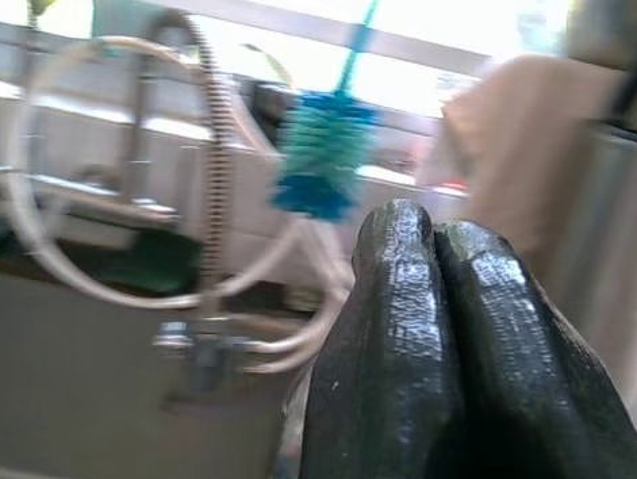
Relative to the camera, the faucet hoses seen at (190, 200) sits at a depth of 49.4 cm.
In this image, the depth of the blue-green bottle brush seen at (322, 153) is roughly 34.6 cm.
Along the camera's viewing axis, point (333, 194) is 35.5 cm out.
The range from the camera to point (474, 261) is 7.2 cm.
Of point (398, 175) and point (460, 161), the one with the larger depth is point (398, 175).
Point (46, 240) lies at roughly 43.1 cm from the camera.
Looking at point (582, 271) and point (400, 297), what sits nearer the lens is point (400, 297).
